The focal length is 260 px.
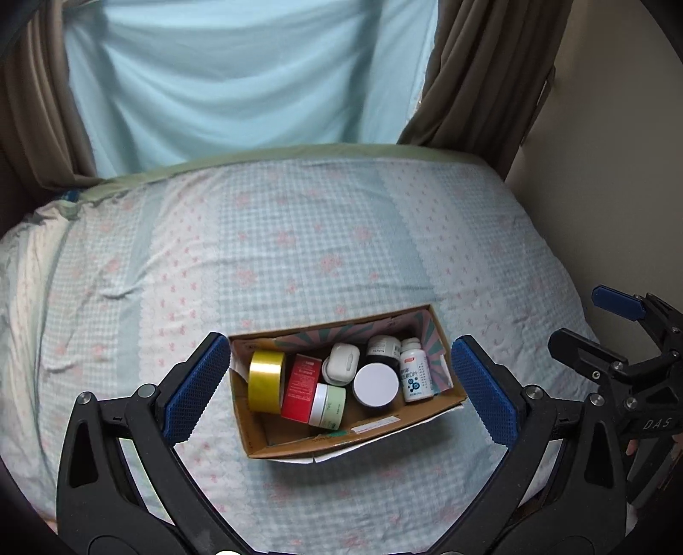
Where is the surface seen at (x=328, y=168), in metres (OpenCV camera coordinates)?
(-0.034, -0.253, 0.684)

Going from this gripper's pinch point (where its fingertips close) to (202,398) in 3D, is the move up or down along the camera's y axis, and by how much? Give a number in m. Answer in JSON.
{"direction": "down", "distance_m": 0.019}

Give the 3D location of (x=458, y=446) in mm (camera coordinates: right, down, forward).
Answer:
(209, 329, 347)

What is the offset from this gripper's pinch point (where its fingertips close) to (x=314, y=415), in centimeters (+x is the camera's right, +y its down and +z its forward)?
(-3.6, 17.8, 18.8)

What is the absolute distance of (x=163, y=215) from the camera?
53.8cm

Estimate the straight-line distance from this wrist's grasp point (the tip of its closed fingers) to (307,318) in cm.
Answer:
34.1

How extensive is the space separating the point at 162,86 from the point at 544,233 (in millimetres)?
1503

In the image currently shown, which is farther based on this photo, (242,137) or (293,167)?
(242,137)

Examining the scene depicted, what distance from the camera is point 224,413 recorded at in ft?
1.13

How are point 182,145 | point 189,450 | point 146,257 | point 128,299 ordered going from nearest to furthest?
1. point 189,450
2. point 128,299
3. point 146,257
4. point 182,145

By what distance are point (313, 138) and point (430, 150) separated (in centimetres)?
45.0

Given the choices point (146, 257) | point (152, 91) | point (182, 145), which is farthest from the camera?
point (182, 145)

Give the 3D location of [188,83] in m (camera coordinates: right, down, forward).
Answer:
(-0.506, -0.595, 0.613)

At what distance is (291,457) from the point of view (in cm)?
25.9

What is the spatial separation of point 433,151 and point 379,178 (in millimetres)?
296

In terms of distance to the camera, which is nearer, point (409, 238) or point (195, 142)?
point (409, 238)

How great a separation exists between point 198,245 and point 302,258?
0.770ft

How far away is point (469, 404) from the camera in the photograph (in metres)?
0.40

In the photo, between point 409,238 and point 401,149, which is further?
point 401,149

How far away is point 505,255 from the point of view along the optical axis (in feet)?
1.97

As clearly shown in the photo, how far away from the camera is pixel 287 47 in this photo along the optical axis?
622mm

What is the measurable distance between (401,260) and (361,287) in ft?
0.37

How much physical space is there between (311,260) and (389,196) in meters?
0.28

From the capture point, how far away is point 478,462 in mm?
324

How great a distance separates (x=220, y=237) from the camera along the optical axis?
1.737 feet

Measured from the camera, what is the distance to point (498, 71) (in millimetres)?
583

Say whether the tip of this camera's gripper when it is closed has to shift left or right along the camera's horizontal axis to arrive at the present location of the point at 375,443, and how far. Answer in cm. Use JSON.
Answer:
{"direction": "right", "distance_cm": 5.6}
